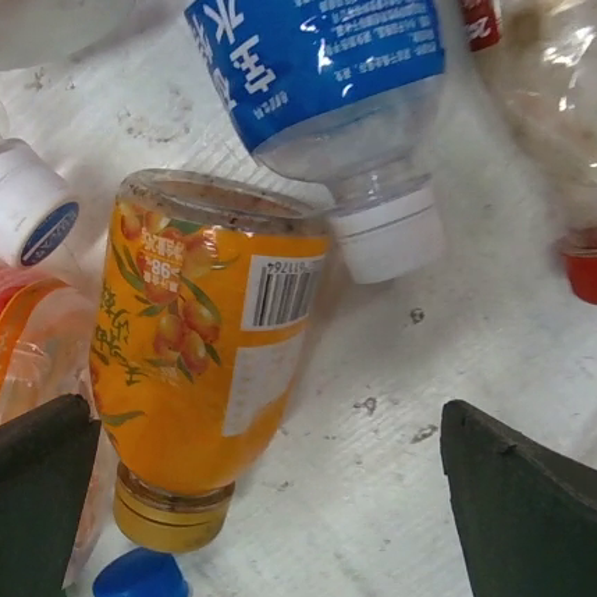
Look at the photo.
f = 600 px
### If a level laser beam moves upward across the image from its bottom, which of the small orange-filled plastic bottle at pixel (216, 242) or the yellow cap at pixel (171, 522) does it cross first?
The yellow cap

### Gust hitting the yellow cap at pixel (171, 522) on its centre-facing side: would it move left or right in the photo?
Left

